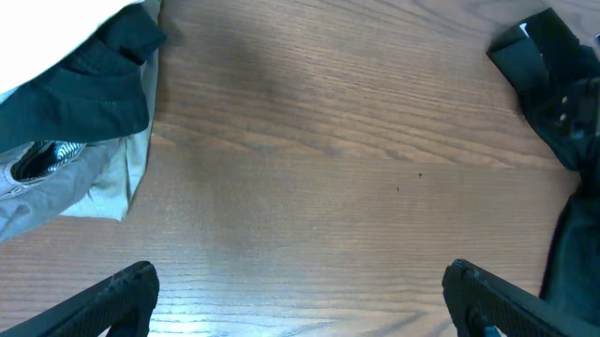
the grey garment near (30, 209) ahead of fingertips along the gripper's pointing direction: 10.5 cm
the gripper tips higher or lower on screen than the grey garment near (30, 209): lower
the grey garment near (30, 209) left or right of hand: left
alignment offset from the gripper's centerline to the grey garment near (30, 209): left 18.9 cm / down 4.6 cm
